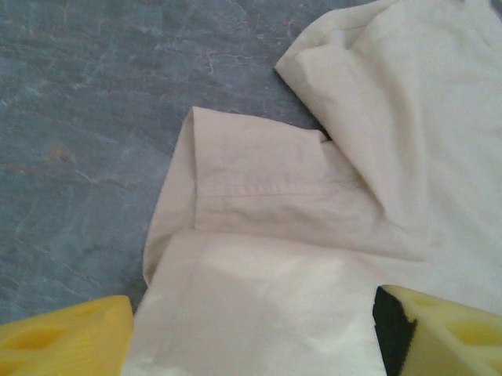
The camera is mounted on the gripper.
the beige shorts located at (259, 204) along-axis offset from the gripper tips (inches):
5.9
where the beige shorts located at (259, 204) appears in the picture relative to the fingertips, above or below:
above
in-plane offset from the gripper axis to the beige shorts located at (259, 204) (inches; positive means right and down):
(0.2, 1.9)
